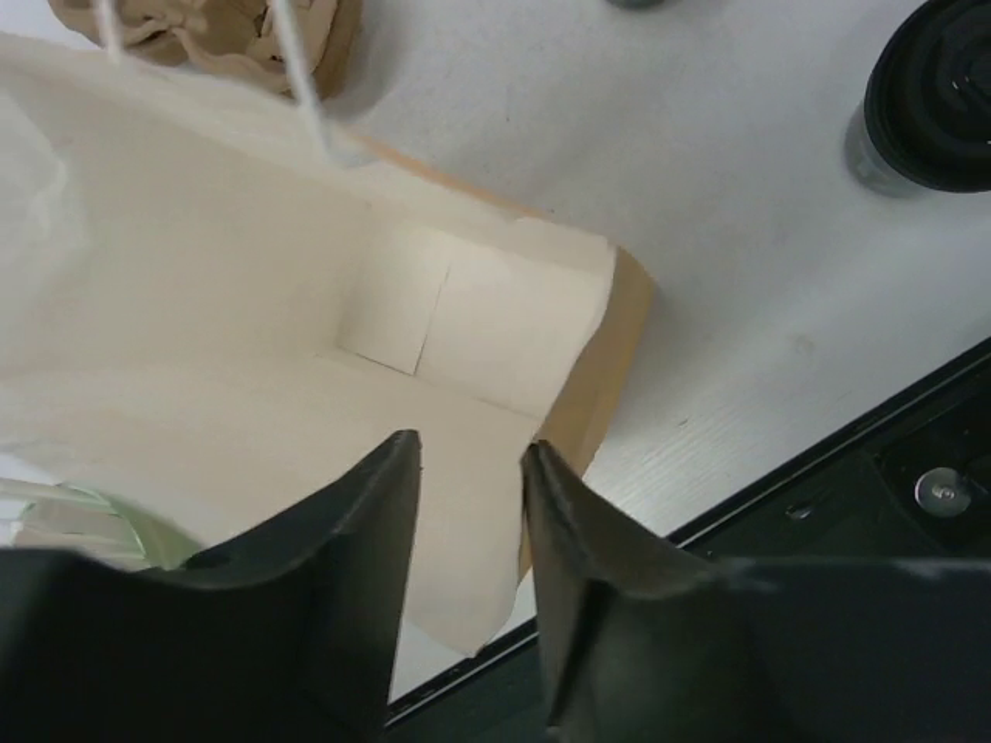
- side offset the coffee at (929, 79): 7.5 inches to the right
- the coffee at (929, 79) camera range: 10.2 inches
